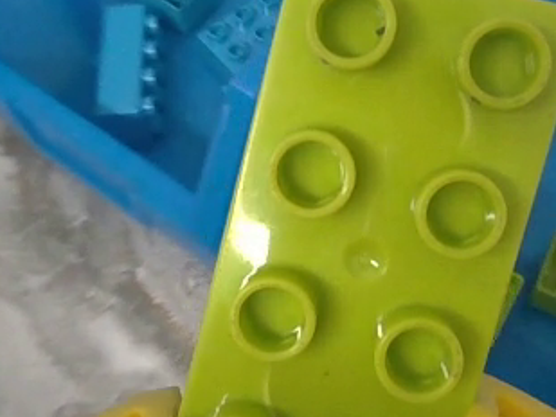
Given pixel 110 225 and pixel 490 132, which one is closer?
pixel 490 132

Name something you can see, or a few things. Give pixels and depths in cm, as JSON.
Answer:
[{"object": "lime green brick", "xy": [382, 270], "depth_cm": 7.8}]

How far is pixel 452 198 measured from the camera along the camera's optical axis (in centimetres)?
7.6

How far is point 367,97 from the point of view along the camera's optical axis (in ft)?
0.25

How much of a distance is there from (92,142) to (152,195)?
0.04 m

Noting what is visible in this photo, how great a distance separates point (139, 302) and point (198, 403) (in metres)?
0.23

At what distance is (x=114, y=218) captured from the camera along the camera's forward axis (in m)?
0.33

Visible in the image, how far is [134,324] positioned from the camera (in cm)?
30.8

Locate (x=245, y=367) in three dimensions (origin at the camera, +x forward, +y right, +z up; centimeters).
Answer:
(8.2, -0.4, -1.8)

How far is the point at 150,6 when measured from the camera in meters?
0.36

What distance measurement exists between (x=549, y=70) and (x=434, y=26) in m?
0.01

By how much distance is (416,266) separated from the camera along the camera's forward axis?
0.254 ft

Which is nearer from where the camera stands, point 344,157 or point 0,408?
point 344,157

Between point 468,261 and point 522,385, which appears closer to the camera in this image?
point 468,261

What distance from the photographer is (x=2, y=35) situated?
30.7 centimetres

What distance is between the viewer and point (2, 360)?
30.5cm

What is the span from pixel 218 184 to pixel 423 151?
173 millimetres

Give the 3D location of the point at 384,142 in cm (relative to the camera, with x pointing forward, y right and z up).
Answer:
(7.6, 1.2, 0.7)
